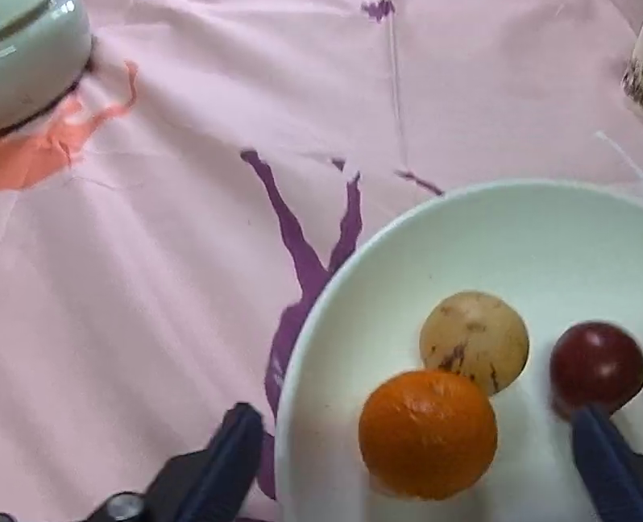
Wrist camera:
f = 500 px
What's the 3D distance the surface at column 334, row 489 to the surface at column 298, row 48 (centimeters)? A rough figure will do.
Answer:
Around 30 centimeters.
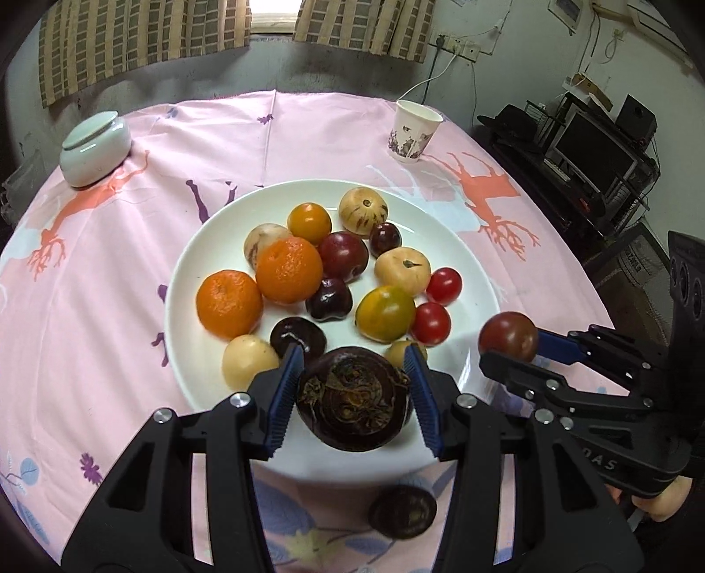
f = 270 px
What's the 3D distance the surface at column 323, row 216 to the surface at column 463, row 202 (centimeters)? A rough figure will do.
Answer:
Around 21 centimeters.
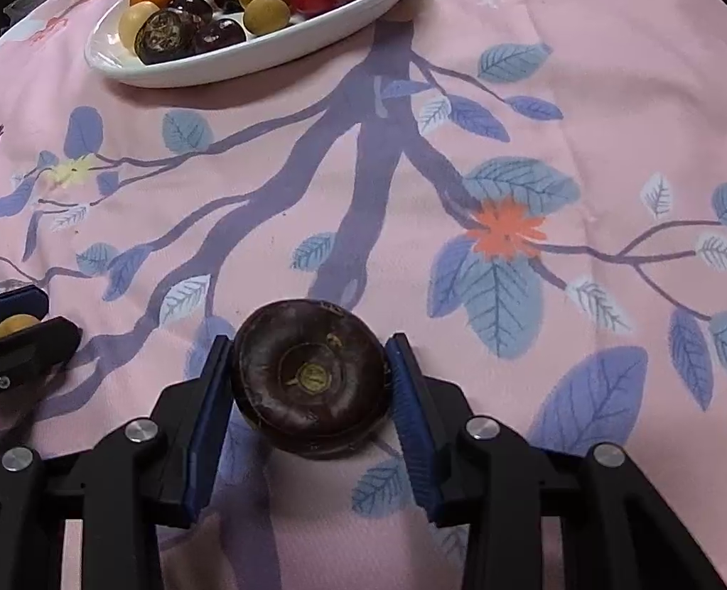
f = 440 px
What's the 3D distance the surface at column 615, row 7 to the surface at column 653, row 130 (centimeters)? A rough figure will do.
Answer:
Around 12 centimeters.
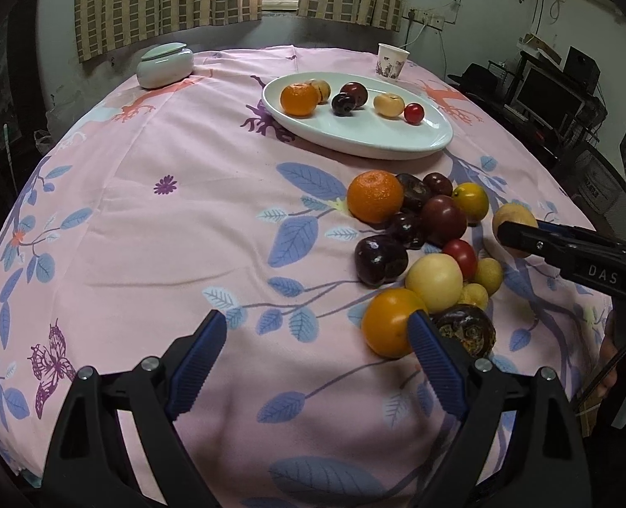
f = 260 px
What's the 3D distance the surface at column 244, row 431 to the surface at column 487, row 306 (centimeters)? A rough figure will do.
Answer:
Around 18 centimeters.
